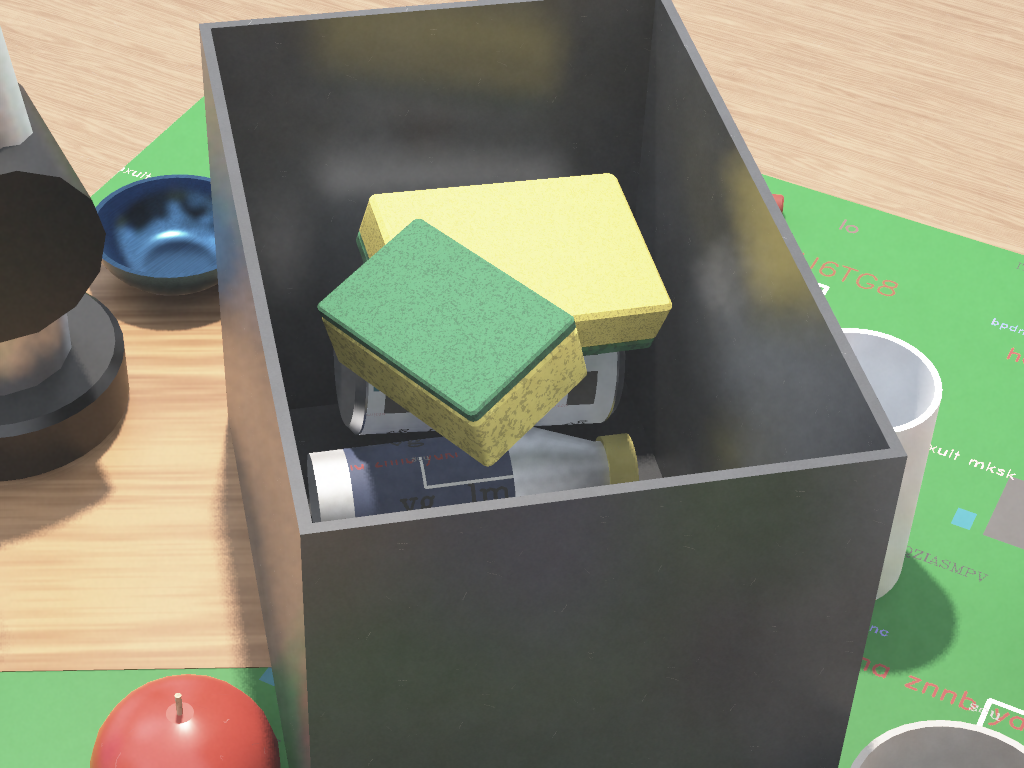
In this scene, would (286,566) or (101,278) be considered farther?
(101,278)

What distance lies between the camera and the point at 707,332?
2.887 feet

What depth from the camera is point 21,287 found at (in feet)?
2.986

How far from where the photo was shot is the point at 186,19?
2.975 meters

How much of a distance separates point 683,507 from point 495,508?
63mm

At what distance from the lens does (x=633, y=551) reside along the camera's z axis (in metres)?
0.684

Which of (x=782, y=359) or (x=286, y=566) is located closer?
(x=286, y=566)

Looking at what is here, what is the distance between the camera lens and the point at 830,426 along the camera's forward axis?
0.740 m

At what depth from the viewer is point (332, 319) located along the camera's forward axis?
782mm

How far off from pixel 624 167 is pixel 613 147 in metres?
0.013

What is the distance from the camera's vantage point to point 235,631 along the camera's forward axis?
906 mm

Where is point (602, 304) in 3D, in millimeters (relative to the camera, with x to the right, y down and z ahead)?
(37, -32, 849)

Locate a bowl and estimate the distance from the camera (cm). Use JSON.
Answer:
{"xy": [161, 234], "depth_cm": 110.5}

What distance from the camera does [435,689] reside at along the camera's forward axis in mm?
709

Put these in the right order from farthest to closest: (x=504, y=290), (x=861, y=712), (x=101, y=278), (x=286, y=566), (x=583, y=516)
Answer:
(x=101, y=278) > (x=861, y=712) > (x=504, y=290) > (x=286, y=566) > (x=583, y=516)

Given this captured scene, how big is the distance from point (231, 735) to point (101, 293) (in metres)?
0.357

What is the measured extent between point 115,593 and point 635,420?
0.865ft

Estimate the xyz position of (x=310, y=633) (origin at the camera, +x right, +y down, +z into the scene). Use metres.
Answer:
(-0.065, 0.081, 0.676)
